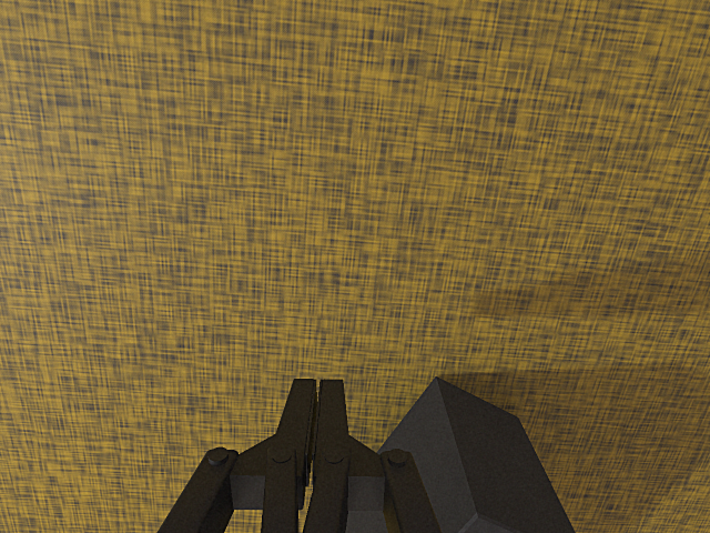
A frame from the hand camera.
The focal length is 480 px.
Question: Tell me the distance from the viewpoint to the box near (472,468).
Answer: 16.0 cm

Question: Estimate how far from the lens the point at (164,484) is.
Answer: 22.4 cm

Question: Please compute the straight-line distance between the box near (472,468) and the point at (607,380).
Answer: 8.6 cm

